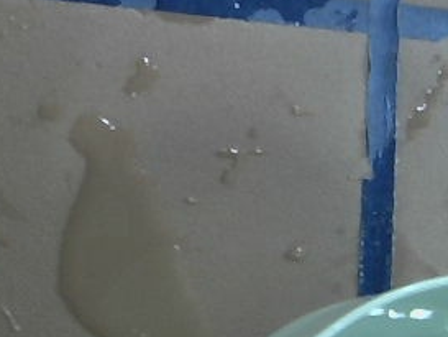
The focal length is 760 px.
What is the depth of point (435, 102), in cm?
22.1
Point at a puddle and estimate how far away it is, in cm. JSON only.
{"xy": [125, 290], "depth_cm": 19.8}
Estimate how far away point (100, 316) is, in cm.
19.6
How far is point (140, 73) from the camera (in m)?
0.20
